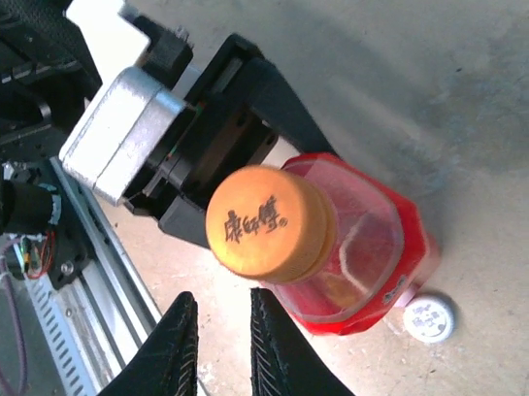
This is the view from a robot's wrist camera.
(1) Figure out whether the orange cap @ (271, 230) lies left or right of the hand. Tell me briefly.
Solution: Confirmed: right.
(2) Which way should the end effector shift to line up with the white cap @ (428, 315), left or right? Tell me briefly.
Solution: My answer: right.
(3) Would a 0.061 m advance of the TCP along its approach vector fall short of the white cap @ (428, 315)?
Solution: yes
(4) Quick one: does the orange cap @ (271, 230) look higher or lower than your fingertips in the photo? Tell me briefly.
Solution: The orange cap @ (271, 230) is higher in the photo.
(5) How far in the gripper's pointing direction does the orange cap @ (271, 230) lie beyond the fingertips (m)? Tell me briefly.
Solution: 0.006 m from the fingertips.
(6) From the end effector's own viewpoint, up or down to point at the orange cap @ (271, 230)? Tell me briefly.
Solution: Up, in its own frame.
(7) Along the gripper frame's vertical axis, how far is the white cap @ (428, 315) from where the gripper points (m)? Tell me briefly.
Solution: Should be 0.121 m down.
